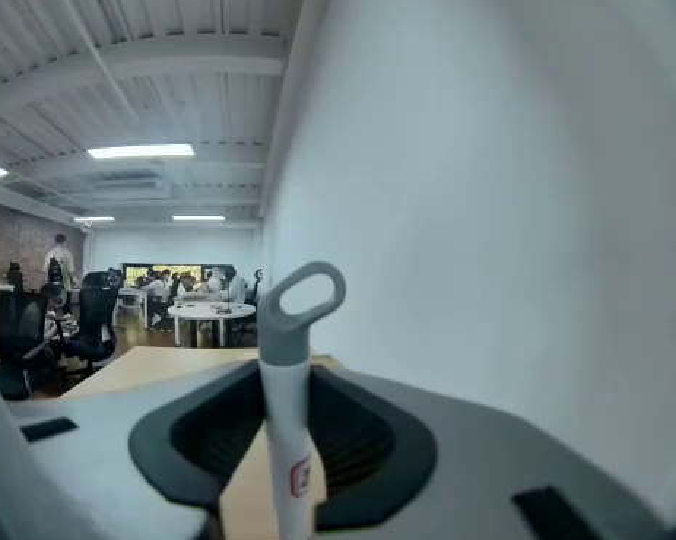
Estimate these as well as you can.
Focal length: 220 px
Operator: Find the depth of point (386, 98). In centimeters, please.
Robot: 49.0
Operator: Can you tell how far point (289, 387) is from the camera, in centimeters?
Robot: 9.1
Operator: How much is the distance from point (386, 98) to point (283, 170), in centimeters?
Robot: 172.6
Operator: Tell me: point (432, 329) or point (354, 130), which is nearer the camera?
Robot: point (432, 329)
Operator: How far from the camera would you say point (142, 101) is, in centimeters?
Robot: 132.5
